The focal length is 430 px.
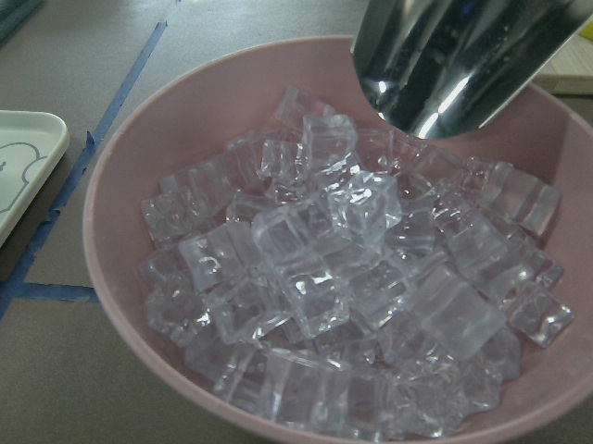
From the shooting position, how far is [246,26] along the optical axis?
44.1 centimetres

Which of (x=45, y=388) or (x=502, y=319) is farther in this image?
(x=45, y=388)

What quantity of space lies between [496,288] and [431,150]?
0.261ft

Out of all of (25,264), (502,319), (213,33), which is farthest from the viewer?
(213,33)

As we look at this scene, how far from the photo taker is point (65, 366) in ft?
0.702

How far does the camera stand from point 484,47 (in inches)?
6.20

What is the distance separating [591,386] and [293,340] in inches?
3.84

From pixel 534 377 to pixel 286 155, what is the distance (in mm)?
142

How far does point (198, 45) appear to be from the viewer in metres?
0.418

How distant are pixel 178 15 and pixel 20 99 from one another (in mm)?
186

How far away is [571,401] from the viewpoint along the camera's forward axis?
0.350 feet

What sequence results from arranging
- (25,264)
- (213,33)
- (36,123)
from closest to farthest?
(25,264), (36,123), (213,33)

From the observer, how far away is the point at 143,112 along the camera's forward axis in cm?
19.9

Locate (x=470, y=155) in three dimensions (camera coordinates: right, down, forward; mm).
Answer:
(87, -34, 215)

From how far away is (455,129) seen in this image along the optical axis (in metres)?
0.188

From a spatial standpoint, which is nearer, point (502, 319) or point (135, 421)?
point (502, 319)

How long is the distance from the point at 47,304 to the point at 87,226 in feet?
0.387

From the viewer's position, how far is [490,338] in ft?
0.525

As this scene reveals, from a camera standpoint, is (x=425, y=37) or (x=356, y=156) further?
(x=356, y=156)

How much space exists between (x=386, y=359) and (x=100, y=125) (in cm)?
28.9

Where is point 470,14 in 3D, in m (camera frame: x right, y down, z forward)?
(0.060, -0.074, 0.150)

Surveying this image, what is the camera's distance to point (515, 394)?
142 millimetres

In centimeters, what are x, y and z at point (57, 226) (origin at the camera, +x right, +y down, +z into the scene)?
(-15.2, 0.1, 27.3)
